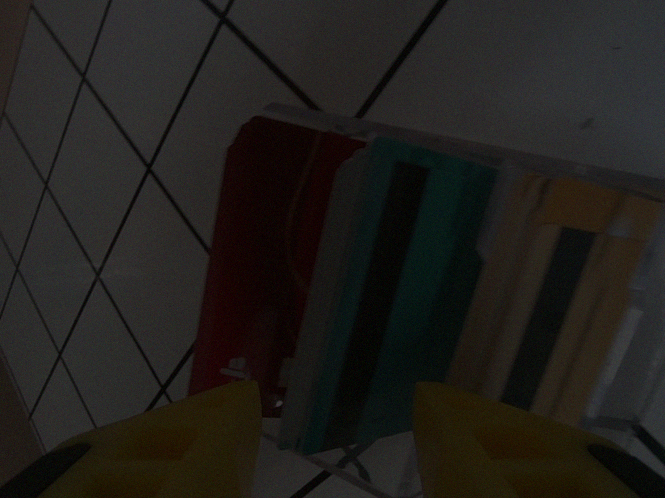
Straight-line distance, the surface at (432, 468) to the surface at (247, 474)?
around 3.8 centimetres

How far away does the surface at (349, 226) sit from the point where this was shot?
around 9.9 centimetres

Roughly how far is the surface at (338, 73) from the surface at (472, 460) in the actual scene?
around 15.8 centimetres

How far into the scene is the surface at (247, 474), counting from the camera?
around 8.5 centimetres

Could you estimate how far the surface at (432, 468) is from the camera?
around 7.8 centimetres

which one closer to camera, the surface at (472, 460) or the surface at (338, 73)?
the surface at (472, 460)

